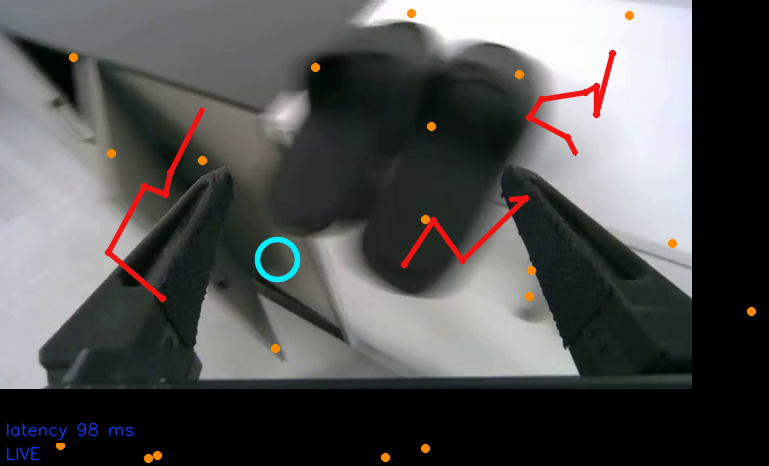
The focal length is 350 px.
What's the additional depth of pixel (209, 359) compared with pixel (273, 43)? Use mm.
425 millimetres farther.
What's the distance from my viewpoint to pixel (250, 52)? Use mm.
Depth: 384 millimetres.
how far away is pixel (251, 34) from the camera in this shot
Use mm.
Approximately 392 millimetres.
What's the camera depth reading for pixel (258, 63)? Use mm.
Somewhere near 374 millimetres.
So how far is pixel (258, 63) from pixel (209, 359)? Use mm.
The distance is about 707 millimetres.
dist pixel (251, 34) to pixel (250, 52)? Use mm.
25 millimetres
